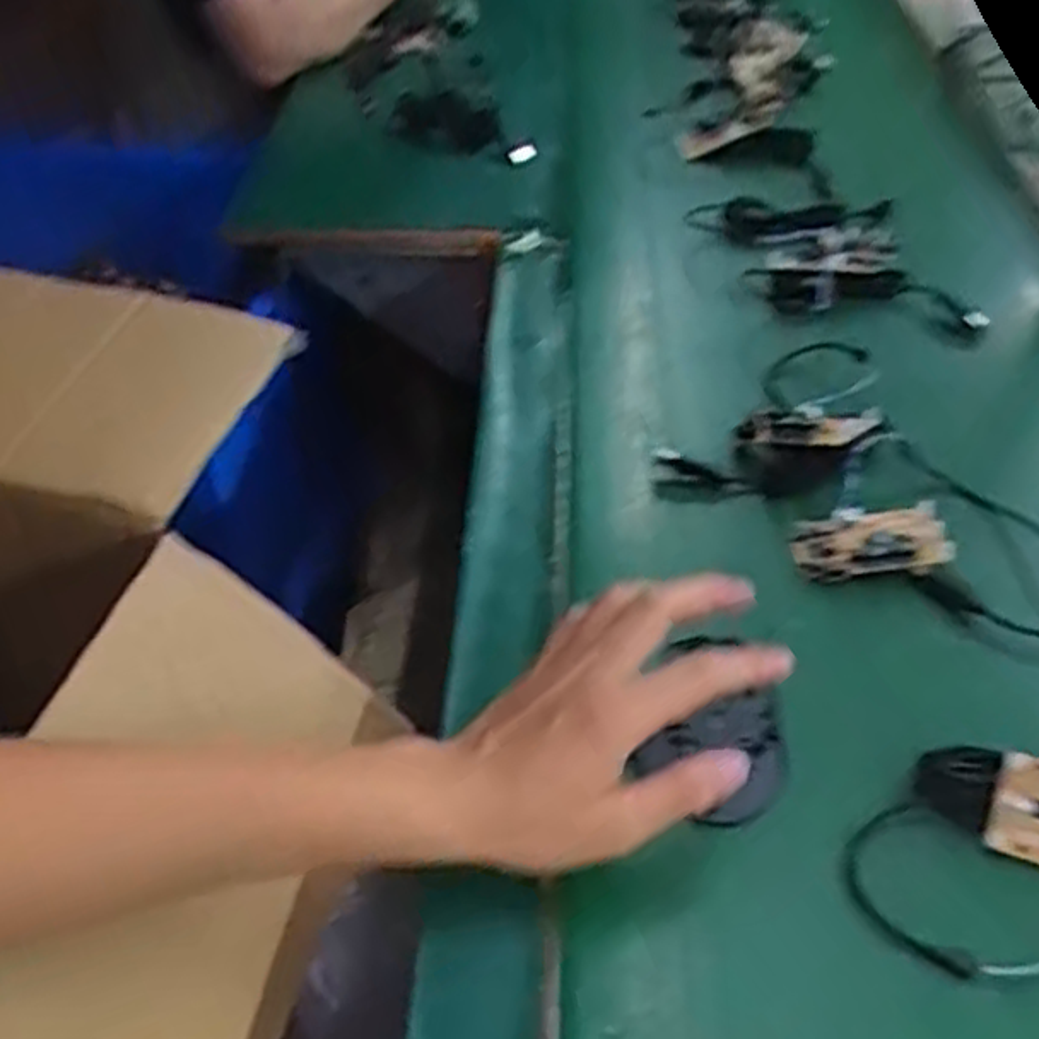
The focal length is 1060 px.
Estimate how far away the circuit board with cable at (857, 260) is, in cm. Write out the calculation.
Endpoints: (687, 214), (989, 324)
True size: about 25.9 cm
Apparent size = sqrt((989 - 687)^2 + (324 - 214)^2) = 321 px
Depth = focal length * true size / apparent size = 1060 * 25.9 / 321 = 85.5 cm
